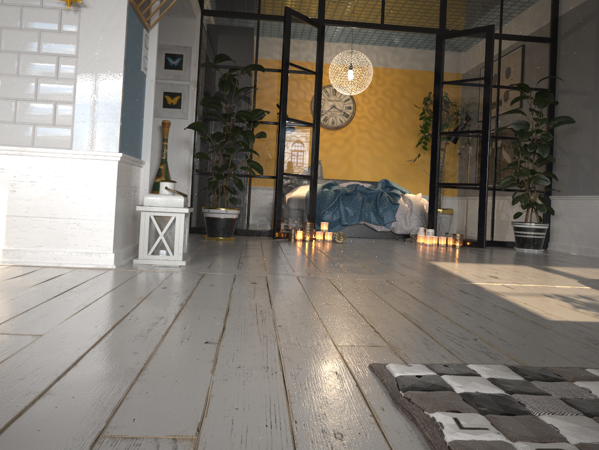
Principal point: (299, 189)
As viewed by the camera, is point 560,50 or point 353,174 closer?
point 560,50

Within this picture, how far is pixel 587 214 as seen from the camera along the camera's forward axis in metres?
5.18

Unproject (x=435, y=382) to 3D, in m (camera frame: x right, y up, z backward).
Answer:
(0.28, -0.40, -1.08)

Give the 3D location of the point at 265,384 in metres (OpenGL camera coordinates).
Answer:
(-0.07, -0.42, -1.10)

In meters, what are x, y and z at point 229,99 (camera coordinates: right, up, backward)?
(-0.75, 0.96, -5.52)

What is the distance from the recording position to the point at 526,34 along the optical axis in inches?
230

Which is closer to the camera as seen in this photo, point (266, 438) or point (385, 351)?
point (266, 438)

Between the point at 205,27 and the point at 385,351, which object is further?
the point at 205,27

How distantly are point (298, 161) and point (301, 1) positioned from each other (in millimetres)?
1770

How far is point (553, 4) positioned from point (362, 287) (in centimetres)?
498

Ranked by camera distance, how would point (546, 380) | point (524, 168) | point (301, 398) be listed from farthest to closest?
point (524, 168), point (546, 380), point (301, 398)

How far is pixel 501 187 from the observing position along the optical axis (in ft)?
17.3

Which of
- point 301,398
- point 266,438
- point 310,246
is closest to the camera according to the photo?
point 266,438

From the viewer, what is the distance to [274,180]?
5.55 metres

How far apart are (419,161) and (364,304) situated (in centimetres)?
666

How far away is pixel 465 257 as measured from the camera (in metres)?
4.28

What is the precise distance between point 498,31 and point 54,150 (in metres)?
4.96

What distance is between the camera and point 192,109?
17.7 feet

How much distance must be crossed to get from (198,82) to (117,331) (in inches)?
171

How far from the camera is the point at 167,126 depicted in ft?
16.7

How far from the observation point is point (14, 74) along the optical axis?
263cm

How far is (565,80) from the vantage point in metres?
5.67

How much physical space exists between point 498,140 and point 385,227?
159cm
